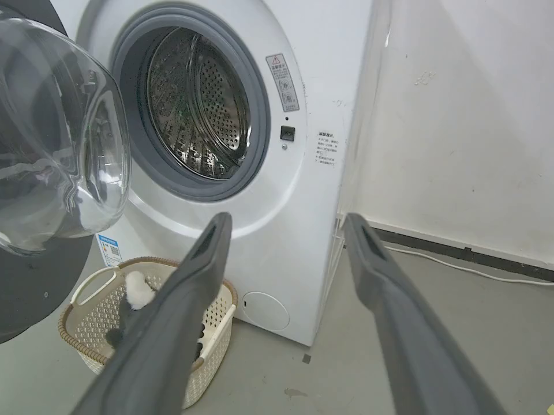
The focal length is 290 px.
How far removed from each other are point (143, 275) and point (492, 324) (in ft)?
2.90

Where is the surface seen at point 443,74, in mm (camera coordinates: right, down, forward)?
(448, -359, 745)

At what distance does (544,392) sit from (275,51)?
33.87 inches

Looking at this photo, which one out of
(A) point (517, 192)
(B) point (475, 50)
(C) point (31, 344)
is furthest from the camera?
(A) point (517, 192)

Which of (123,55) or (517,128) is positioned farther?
(517,128)

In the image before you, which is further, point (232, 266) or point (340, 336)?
point (340, 336)

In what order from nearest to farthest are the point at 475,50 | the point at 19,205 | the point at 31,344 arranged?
the point at 19,205, the point at 31,344, the point at 475,50

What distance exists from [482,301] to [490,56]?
0.67 m

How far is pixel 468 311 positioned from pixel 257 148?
2.411 ft

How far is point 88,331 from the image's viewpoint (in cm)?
56.6

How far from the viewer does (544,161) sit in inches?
29.24

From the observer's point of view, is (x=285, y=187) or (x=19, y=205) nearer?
(x=19, y=205)

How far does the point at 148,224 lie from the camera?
640 millimetres

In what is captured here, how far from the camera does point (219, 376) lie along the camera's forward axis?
1.905 ft

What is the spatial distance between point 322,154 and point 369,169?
1.877ft

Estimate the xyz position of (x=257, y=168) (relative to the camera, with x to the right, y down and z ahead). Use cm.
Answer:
(-3.4, -6.9, 49.1)

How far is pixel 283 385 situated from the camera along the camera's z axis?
0.58 m

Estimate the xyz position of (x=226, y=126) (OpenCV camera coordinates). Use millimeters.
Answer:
(-158, -254, 888)

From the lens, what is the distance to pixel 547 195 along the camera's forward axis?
0.78 metres

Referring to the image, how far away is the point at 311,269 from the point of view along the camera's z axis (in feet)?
1.69

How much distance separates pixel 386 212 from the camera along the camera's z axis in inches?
38.42

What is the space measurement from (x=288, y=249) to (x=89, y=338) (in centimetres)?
44.7

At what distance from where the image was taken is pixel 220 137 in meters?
0.91
